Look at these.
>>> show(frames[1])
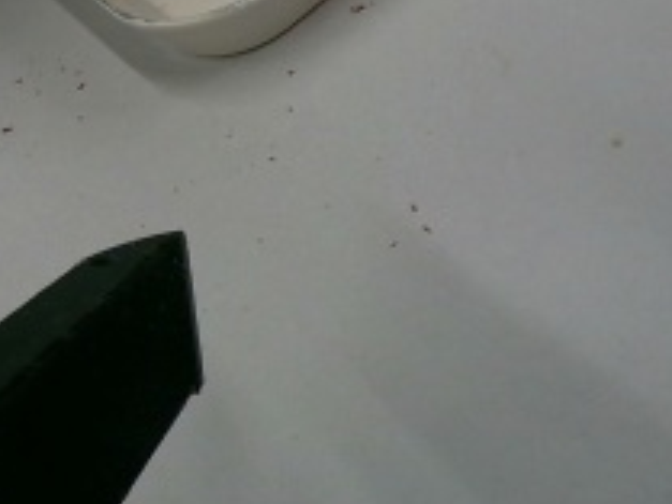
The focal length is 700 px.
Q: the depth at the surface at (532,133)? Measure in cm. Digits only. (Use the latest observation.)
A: 14.4
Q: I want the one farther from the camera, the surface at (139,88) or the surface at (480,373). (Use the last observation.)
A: surface at (139,88)
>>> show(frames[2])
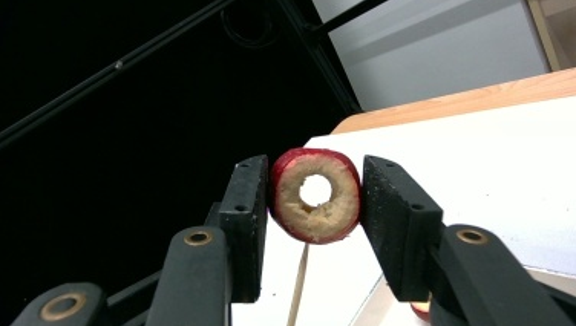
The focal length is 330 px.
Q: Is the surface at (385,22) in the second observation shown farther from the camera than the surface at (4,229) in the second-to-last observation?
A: Yes
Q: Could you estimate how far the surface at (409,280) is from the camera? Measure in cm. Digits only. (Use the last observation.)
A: 7.6
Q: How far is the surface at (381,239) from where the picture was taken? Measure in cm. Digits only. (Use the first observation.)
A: 14.4
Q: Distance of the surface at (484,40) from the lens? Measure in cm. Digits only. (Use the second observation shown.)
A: 128.5
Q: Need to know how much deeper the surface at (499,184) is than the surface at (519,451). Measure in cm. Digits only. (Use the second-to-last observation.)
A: 2.6
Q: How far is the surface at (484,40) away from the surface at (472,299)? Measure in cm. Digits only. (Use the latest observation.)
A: 151.8
